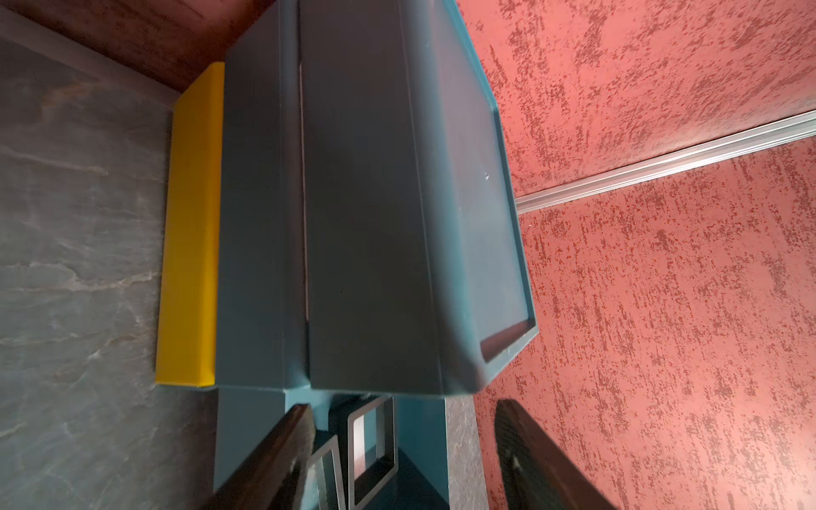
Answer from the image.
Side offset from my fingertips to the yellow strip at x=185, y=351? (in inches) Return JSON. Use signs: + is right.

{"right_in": -5.2}

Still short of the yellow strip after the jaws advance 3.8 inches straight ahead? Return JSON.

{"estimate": false}

